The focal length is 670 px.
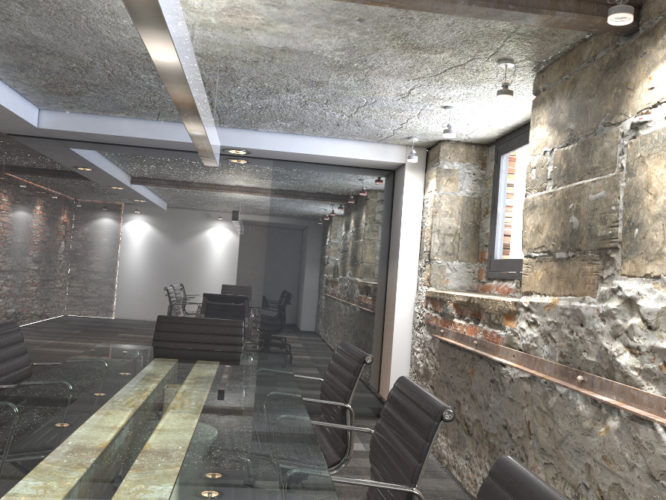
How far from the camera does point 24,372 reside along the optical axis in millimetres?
2732

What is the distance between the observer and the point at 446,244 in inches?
187

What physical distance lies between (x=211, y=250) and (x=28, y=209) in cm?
142

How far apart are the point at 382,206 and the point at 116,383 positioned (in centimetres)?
346

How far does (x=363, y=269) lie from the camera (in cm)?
539

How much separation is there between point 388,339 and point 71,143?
290 centimetres

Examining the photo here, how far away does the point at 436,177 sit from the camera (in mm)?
4773

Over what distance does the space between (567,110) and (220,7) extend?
4.83 feet

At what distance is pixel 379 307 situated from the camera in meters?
5.40

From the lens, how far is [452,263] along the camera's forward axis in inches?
187

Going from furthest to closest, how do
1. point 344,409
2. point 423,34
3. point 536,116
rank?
1. point 536,116
2. point 423,34
3. point 344,409

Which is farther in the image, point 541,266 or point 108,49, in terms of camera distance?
point 108,49

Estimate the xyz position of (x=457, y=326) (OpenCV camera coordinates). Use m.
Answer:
(0.73, 0.45, 3.92)

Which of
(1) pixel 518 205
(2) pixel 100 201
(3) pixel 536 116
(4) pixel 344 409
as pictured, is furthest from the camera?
(2) pixel 100 201

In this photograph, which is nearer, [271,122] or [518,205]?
[518,205]

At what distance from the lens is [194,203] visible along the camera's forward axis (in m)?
5.28

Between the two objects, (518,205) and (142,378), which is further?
(518,205)

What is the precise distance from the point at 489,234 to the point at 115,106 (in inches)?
107

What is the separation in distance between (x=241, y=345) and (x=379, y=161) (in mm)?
2039

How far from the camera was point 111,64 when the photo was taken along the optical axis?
3.53 meters

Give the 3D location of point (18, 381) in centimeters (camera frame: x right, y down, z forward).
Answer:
(-126, 53, 266)

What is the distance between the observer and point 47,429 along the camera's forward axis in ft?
5.25

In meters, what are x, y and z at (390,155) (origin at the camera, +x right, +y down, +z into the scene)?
(0.44, -0.72, 5.06)
